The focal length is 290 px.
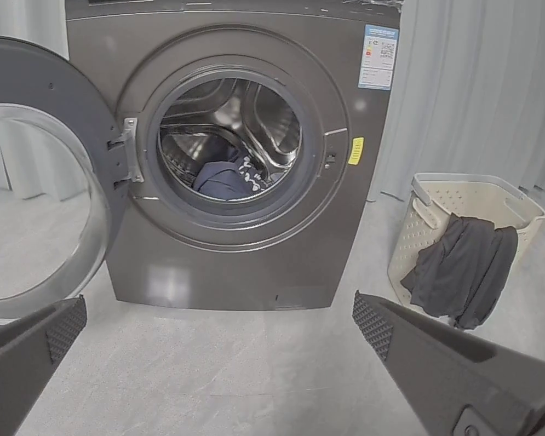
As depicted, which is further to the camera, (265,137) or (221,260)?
(265,137)

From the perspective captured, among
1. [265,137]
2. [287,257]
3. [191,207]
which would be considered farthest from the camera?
[265,137]

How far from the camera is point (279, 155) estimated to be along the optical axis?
860mm

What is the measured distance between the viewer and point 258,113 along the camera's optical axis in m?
0.758

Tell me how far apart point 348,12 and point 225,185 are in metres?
0.444

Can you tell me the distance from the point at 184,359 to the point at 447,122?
4.543 ft

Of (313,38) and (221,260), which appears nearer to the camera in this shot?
(313,38)

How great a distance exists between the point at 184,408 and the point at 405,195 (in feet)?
4.103

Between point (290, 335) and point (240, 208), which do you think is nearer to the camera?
point (240, 208)

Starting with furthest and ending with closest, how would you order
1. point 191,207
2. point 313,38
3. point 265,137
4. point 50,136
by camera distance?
point 265,137, point 191,207, point 313,38, point 50,136

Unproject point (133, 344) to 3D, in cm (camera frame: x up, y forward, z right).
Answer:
(-33.0, 64.2, -32.9)

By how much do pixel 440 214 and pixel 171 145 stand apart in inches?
29.43

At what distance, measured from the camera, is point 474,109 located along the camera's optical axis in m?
1.207

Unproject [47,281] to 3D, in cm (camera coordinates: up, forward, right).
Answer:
(-12.4, 38.1, -36.1)

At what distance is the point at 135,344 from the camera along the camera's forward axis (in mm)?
643

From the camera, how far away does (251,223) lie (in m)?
0.607

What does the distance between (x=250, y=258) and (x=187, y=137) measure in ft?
1.342

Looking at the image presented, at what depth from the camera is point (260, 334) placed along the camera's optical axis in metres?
0.737

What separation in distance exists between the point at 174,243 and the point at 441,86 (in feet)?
4.213

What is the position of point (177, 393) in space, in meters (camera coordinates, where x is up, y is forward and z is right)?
(-0.398, 0.574, -0.190)

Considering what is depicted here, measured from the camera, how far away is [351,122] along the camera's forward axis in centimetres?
50.5

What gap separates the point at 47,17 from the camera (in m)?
0.654

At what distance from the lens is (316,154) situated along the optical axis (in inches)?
21.24
